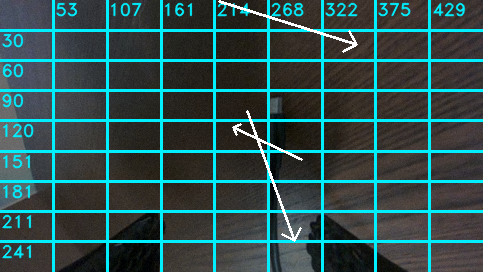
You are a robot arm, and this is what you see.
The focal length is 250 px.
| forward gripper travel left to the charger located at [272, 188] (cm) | 3.4 |
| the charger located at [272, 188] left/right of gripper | right |
